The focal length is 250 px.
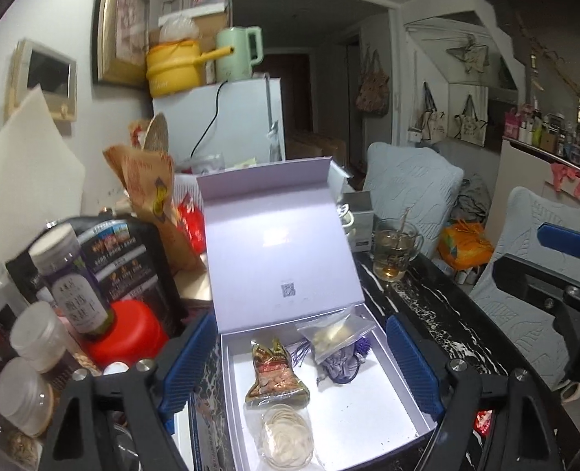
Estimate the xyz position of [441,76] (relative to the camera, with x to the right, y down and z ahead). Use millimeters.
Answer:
(1307, -1424, 1567)

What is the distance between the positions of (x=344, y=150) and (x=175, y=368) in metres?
1.227

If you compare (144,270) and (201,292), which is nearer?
(144,270)

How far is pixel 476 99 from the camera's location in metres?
1.687

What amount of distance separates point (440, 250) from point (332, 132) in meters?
2.504

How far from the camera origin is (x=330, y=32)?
221.4 centimetres

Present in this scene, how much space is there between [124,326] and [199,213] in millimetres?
299

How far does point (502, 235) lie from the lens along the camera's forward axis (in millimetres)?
493

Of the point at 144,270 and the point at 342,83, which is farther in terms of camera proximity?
the point at 342,83

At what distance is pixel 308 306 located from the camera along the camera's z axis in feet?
1.149

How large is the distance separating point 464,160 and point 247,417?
7.994ft

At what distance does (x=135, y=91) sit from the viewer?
2.386 feet

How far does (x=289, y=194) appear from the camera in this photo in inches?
16.71

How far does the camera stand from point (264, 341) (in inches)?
13.39

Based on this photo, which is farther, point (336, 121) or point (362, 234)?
point (336, 121)

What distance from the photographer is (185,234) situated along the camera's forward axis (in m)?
0.341

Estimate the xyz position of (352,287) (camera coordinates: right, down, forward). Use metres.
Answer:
(0.094, 0.079, 0.367)

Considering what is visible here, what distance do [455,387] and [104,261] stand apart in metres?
0.360

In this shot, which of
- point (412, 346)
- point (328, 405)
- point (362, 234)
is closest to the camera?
point (412, 346)

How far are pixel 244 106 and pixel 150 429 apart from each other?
997 millimetres

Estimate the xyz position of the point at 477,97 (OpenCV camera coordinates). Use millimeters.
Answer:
(1836, -1408, 1678)

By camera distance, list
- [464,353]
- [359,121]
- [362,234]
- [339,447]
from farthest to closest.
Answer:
[359,121]
[362,234]
[464,353]
[339,447]

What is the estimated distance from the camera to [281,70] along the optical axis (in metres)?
3.170
